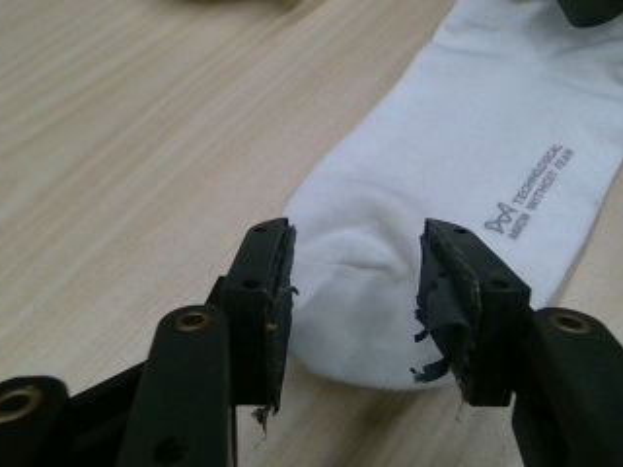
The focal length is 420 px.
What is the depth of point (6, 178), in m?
0.153
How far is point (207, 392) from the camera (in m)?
0.053
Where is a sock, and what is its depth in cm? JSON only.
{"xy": [485, 150], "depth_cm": 14.4}
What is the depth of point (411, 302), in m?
0.102
